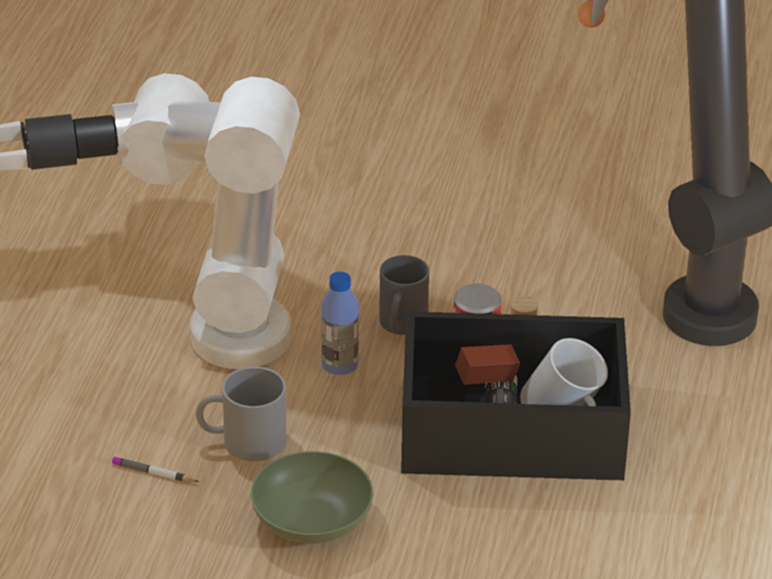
- the mug at (250,413) camera distance (feet): 11
- viewer distance to the ball at (588,14) (feet): 12
- farther item, the spot at pixel (600,39) vs the block at (487,364): spot at pixel (600,39)
- measured depth of the bowl at (312,496) (feet): 11
- farther of the spot at pixel (227,404) and the spot at pixel (683,88): spot at pixel (683,88)
- the spot at pixel (457,465) depth (feet): 11
- the spot at pixel (310,40) camera range (feet): 14
- dist the block at (487,364) to the bowl at (312,496) (feet): 1
